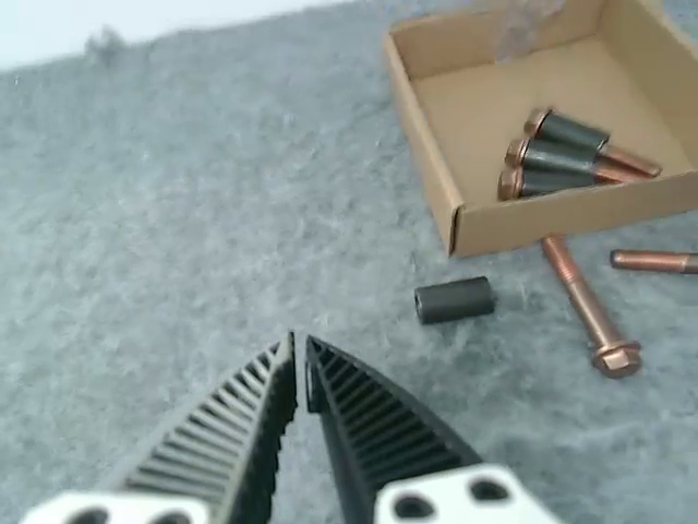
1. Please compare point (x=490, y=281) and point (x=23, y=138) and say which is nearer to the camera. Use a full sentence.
Between point (x=23, y=138) and point (x=490, y=281), the nearer to the camera turns out to be point (x=490, y=281).
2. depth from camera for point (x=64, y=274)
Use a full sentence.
The depth of point (x=64, y=274) is 10.5 in.
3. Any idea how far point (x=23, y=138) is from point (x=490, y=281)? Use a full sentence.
The distance of point (x=23, y=138) from point (x=490, y=281) is about 12.5 in.
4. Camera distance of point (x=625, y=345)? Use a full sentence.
The range from the camera to point (x=625, y=345) is 7.5 in.
